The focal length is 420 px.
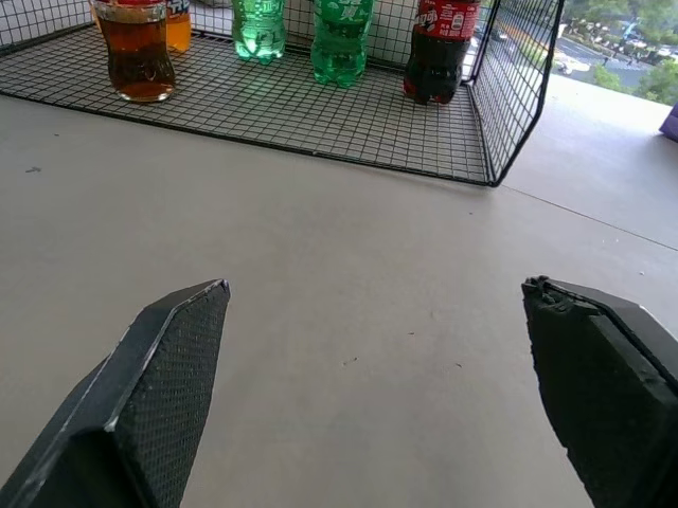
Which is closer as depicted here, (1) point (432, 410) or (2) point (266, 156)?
(1) point (432, 410)

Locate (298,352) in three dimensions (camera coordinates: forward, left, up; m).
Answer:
(0.186, 0.017, -0.043)

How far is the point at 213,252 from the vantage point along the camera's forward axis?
0.230 m

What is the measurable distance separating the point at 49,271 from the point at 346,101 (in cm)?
31.7

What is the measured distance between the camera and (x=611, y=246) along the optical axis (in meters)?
0.280

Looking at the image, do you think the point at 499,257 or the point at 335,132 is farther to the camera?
the point at 335,132

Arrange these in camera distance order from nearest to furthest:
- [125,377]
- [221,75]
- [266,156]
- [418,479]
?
1. [125,377]
2. [418,479]
3. [266,156]
4. [221,75]

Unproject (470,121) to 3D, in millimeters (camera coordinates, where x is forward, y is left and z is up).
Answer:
(422, -136, 136)

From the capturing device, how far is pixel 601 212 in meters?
0.312

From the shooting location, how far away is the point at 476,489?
0.145 metres

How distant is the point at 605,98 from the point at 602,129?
143 millimetres

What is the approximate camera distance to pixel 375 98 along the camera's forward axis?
0.440 m

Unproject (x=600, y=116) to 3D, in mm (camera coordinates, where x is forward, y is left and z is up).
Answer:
(499, -317, 167)

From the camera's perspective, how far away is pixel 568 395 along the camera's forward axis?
0.080m

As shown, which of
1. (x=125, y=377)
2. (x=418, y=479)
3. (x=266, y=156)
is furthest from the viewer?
(x=266, y=156)

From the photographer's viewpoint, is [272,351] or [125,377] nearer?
[125,377]

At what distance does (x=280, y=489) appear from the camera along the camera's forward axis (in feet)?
0.458

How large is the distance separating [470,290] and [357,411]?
0.330 feet

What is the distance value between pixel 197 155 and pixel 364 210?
0.440 ft

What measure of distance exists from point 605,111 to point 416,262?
445 millimetres

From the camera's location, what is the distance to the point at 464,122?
0.417m

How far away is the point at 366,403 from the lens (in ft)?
0.556

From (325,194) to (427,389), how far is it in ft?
0.511
